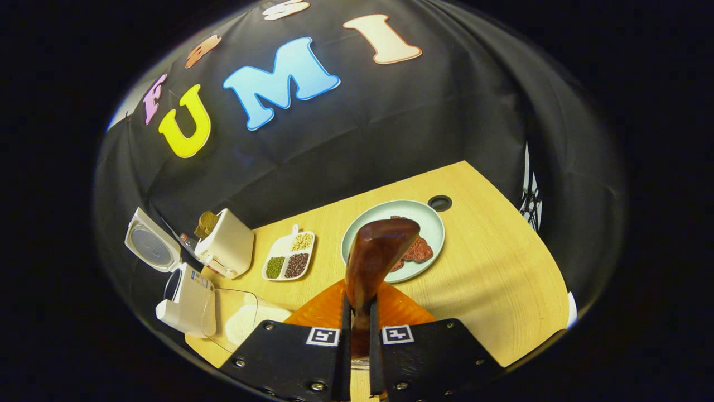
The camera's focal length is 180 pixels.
Work out how far the surface at [327, 122] is from the camera's viewpoint. Measure in centimeters.
=> Roughly 48.0cm.
Compare the depth of the surface at [395, 113] and the surface at [486, 186]. Which is farther?
=> The surface at [395, 113].
Which is the more distant of the surface at [394, 334] and the surface at [236, 240]?
=> The surface at [236, 240].
Let me know the depth of the surface at [372, 268]. Measure in centimeters.
=> Roughly 8.1cm.
depth from camera for the surface at [327, 305]
Measure in centimeters.
=> Roughly 9.7cm.
